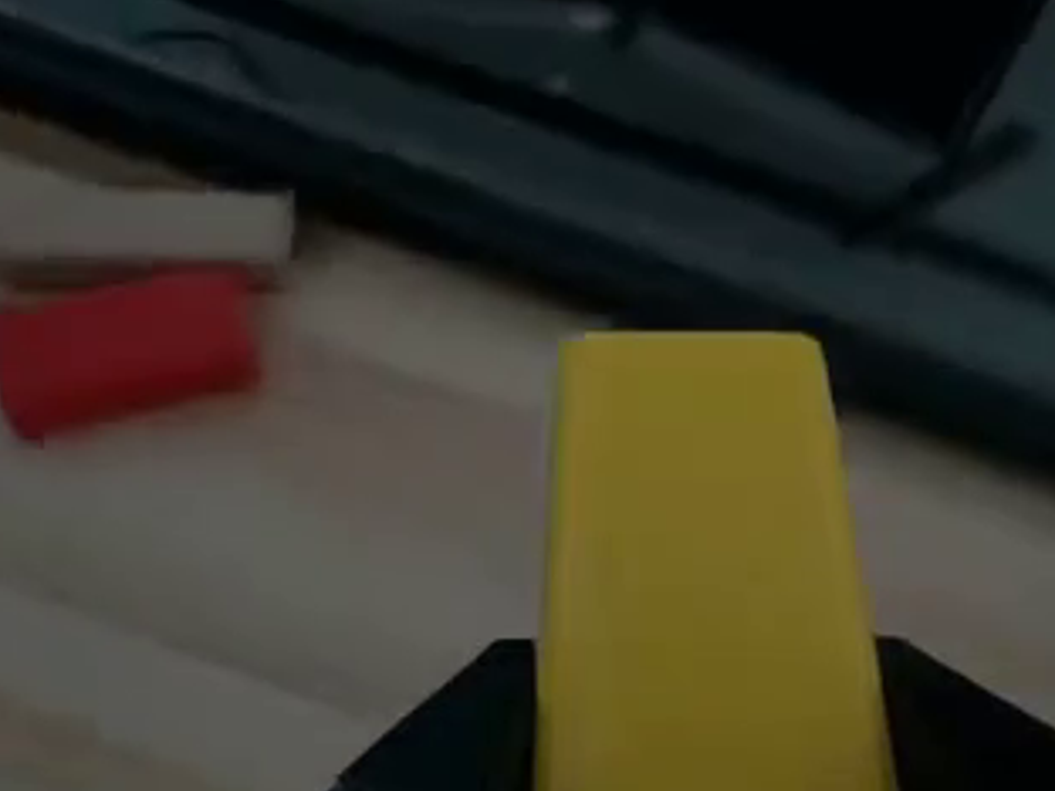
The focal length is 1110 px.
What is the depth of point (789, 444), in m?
0.11
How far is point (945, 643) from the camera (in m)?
0.29
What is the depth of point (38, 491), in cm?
26.9
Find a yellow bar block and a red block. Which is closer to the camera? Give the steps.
Yellow bar block: at (711, 610), depth ≈ 9.8 cm
Red block: at (120, 349), depth ≈ 27.6 cm
Depths: 9.8 < 27.6
Closer to the camera: yellow bar block
